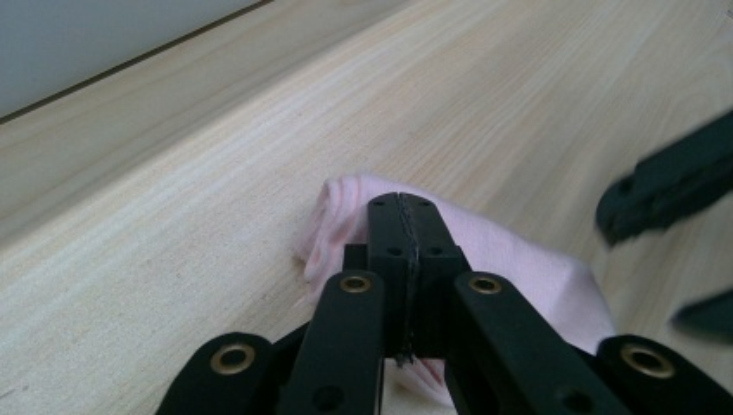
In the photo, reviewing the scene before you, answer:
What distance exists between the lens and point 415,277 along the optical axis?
0.058 m

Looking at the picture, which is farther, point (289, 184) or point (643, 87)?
point (643, 87)

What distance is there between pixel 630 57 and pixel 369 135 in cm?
19.1

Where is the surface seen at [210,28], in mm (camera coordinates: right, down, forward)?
(-69, -79, 165)

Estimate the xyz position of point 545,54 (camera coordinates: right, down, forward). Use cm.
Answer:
(10.3, -8.7, 21.1)

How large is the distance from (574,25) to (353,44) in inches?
6.01

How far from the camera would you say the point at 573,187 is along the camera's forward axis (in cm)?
16.3

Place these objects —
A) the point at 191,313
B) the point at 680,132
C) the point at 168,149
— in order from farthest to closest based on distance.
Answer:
the point at 680,132 → the point at 168,149 → the point at 191,313

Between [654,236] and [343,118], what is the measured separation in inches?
5.64

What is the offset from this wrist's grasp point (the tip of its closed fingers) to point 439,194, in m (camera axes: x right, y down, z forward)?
(0.019, -0.011, 0.033)

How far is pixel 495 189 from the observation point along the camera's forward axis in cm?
15.3

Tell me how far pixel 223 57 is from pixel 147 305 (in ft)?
0.347

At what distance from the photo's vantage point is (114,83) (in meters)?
0.141

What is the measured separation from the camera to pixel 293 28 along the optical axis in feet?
0.581

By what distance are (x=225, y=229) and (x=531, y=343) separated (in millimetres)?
104

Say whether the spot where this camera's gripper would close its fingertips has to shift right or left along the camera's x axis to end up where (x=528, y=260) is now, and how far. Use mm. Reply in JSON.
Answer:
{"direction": "right", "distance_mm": 32}

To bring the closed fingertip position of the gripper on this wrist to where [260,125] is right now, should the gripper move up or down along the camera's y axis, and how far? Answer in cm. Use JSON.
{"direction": "up", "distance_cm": 3.8}

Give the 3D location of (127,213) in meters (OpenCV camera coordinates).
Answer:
(-0.075, 0.002, 0.118)

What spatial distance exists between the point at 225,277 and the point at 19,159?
0.077 m

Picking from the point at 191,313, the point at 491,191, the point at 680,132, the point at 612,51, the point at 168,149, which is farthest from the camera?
the point at 612,51

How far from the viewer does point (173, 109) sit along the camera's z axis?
14.0 cm

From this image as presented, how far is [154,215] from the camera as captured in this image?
119mm

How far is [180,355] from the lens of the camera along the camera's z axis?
3.99 inches

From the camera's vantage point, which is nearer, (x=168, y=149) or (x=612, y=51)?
(x=168, y=149)

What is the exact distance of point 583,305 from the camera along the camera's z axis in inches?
3.84

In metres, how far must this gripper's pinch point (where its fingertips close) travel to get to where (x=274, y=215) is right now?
0.044

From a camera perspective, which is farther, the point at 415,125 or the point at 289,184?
the point at 415,125
